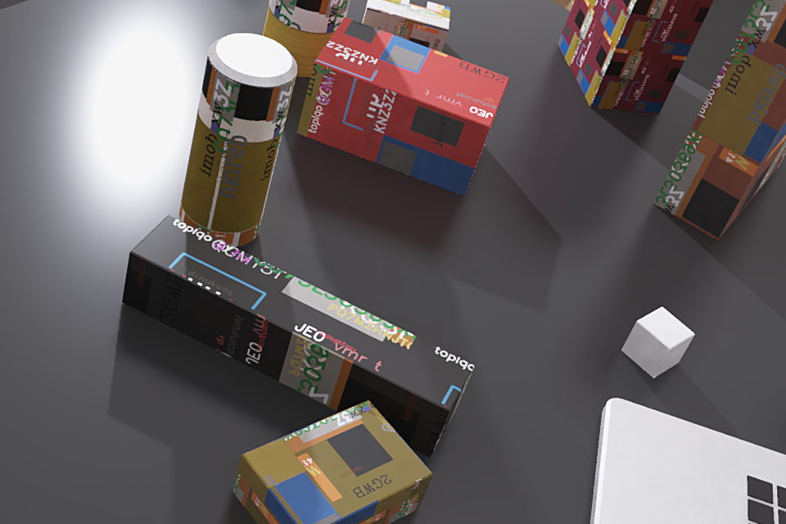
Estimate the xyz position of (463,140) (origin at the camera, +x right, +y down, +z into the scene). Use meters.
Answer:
(0.050, -0.086, 0.871)

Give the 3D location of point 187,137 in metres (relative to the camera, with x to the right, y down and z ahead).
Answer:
(-0.146, -0.088, 0.868)

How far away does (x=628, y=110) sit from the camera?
41.42 inches

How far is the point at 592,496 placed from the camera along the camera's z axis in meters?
0.712

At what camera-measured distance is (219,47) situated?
717 mm

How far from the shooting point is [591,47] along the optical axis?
104.4 cm

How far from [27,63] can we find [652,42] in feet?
1.618

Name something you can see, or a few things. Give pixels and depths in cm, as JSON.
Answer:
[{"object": "box", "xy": [410, 20], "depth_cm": 101.4}]

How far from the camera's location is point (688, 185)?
0.932 m

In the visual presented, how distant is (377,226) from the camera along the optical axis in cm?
84.9

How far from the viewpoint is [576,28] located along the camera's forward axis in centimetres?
107.3

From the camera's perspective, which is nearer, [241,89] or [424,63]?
[241,89]

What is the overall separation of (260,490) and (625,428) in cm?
24.0

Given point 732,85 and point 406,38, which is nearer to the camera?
point 732,85

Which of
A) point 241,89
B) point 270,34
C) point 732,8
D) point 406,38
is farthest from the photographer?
point 732,8

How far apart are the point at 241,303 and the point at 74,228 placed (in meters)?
0.142

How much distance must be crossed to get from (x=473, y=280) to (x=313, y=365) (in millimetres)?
173

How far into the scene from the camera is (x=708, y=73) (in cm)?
261.1
